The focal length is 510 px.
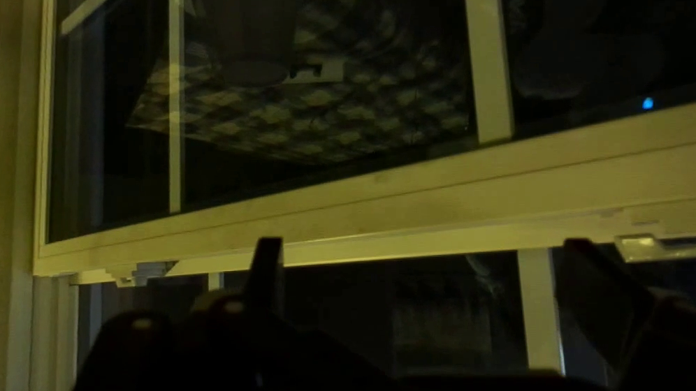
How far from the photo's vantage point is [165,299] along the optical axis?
1.630 feet

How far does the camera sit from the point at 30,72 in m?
0.592

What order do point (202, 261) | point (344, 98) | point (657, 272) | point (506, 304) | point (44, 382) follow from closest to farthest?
point (657, 272) < point (506, 304) < point (344, 98) < point (202, 261) < point (44, 382)

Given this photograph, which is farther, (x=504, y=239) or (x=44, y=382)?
(x=44, y=382)

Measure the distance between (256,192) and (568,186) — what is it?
0.668ft

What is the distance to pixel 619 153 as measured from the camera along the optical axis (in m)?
0.194

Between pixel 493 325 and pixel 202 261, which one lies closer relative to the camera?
pixel 493 325

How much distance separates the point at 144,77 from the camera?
1.541 feet

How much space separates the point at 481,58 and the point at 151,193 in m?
0.308

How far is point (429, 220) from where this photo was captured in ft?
0.790

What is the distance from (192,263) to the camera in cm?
42.4

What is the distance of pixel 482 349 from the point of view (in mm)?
279

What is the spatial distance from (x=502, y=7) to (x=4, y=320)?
0.577 m

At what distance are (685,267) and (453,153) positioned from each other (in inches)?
4.24

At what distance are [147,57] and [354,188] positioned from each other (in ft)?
0.980

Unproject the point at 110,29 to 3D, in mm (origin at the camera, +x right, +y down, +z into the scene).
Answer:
(-251, -175, 531)

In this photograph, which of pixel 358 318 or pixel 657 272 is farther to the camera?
pixel 358 318

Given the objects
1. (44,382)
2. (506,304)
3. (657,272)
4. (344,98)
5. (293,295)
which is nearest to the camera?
(657,272)

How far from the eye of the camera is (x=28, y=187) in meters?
0.572

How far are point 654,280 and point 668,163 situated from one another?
7.1cm

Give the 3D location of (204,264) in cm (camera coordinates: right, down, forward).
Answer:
(-11.8, 5.7, 41.4)

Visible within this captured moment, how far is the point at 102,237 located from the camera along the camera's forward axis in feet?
1.490

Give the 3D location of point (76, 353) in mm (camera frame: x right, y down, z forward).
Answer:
(-307, 179, 562)
